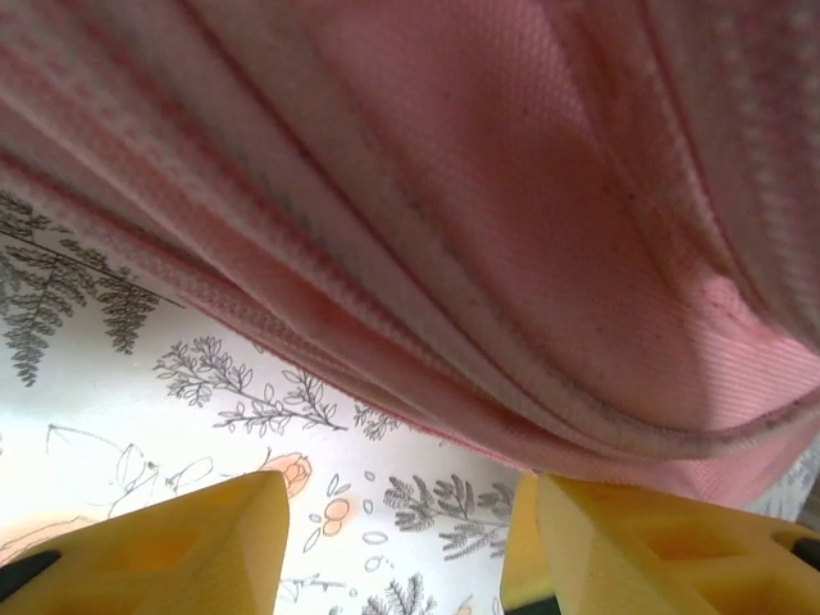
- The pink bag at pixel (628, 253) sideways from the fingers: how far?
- 1.2 inches right
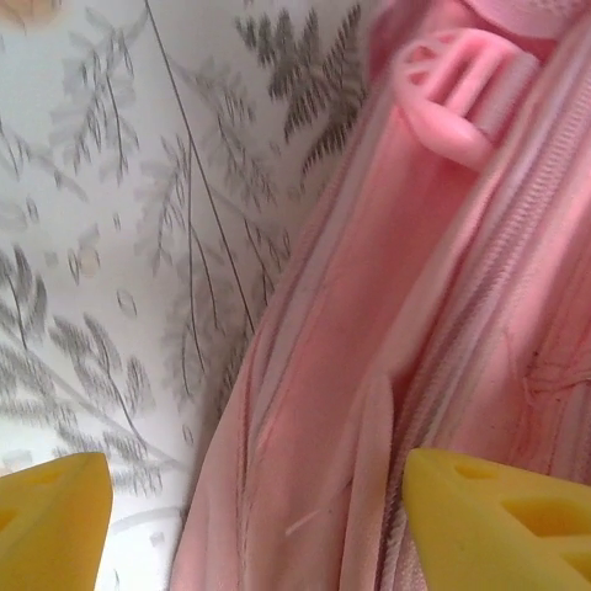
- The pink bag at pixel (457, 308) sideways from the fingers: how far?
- 1.5 inches right
